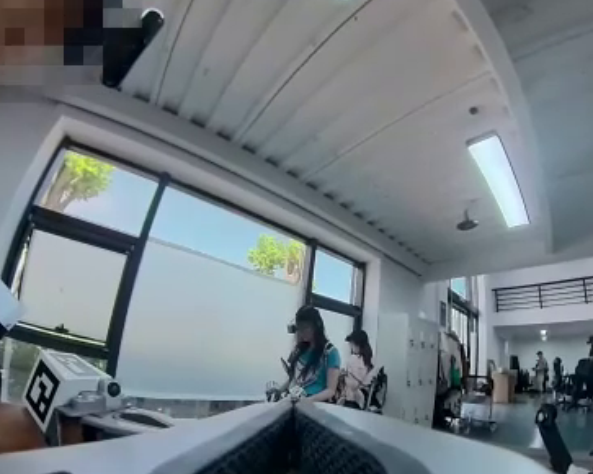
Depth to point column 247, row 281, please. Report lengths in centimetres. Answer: approx. 208.4cm
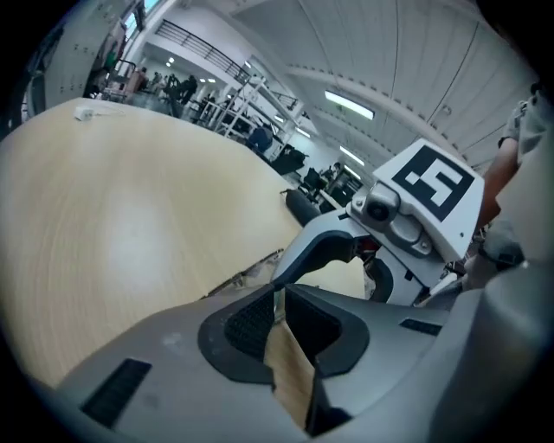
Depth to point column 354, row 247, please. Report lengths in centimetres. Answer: approx. 14.2cm
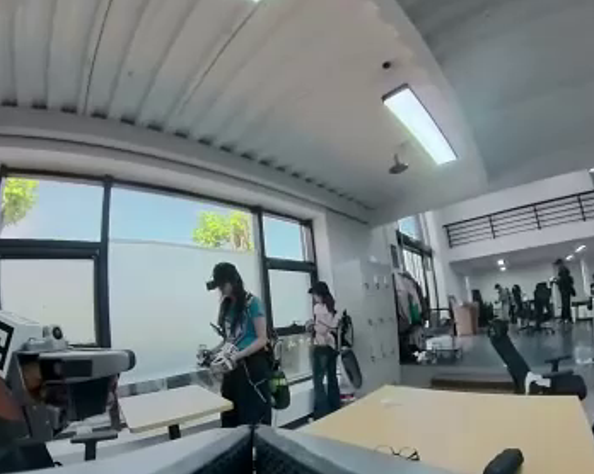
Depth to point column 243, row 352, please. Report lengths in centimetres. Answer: approx. 156.8cm
